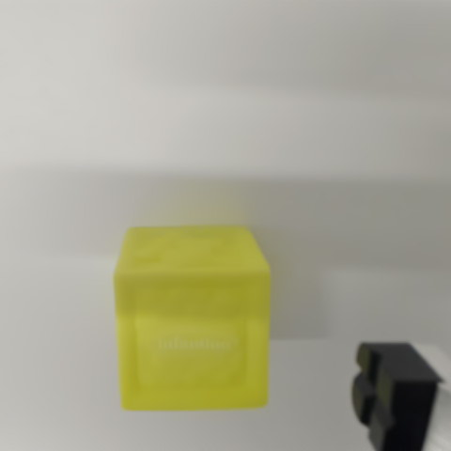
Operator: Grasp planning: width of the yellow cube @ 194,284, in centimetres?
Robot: I'd say 5.3 cm.
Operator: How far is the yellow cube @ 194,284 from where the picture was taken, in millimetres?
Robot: Somewhere near 162 mm.
